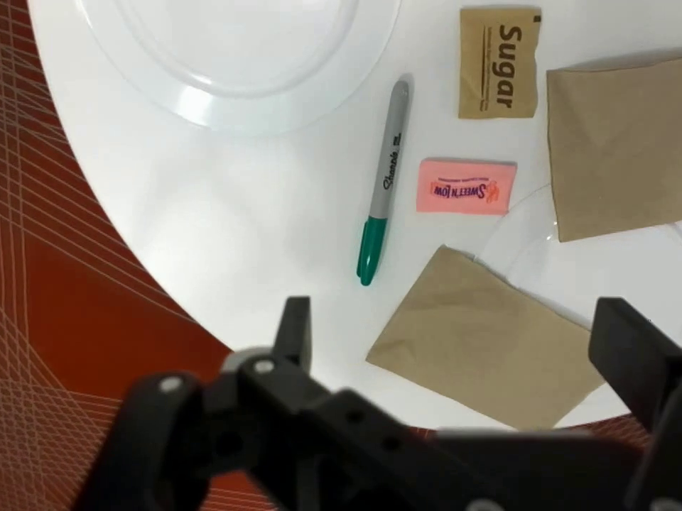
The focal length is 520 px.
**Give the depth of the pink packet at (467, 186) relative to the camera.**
Its depth is about 34.3 cm.

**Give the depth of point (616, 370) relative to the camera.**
Its depth is about 14.3 cm.

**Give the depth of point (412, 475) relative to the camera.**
Its depth is about 7.5 cm.

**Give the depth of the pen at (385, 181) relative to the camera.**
Its depth is about 33.6 cm.

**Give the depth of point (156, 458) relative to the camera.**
Its depth is about 8.7 cm.

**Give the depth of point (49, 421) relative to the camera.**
Its depth is about 72.4 cm.

